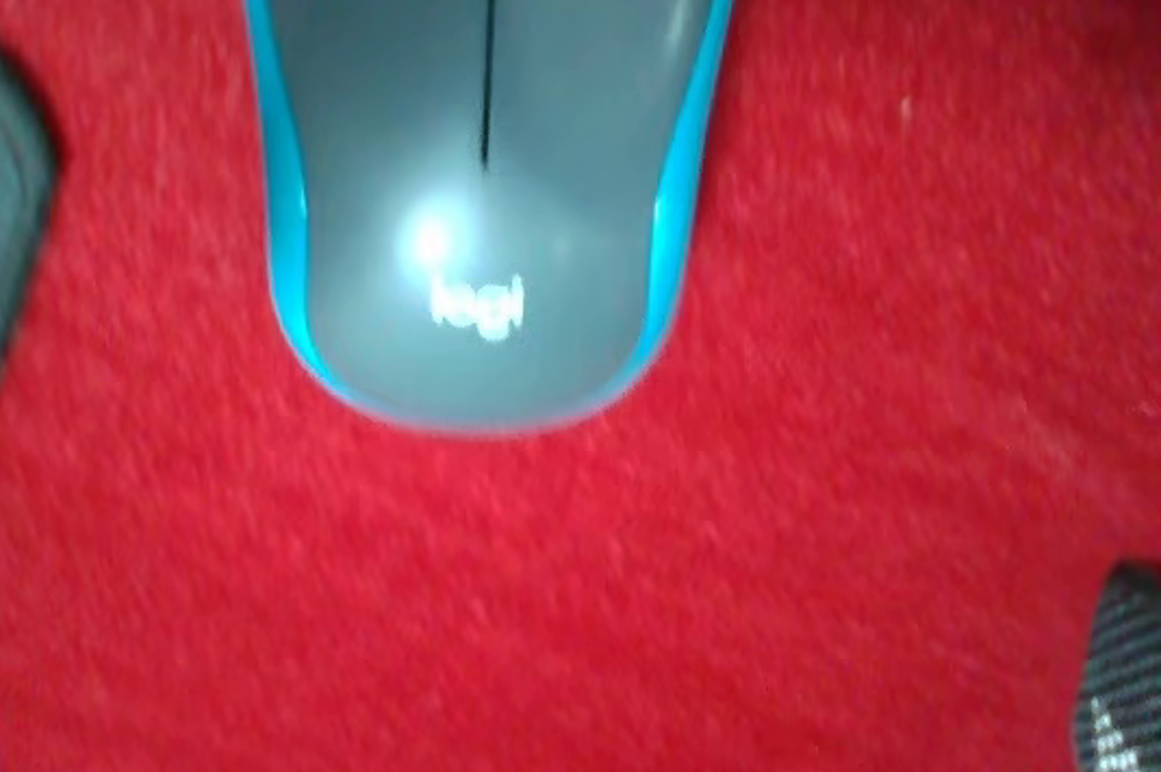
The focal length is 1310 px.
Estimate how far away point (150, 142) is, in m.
0.179
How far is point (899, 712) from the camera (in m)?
0.236
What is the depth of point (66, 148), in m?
0.179
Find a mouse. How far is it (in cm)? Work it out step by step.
Position in the image: (489, 9)
Edges: (259, 131), (706, 131)
Apparent size = 706 - 259 = 447 px
Real size ~ 5.1 cm
Depth = focal length * real size / apparent size = 1310 * 5.1 / 447 = 14.9 cm
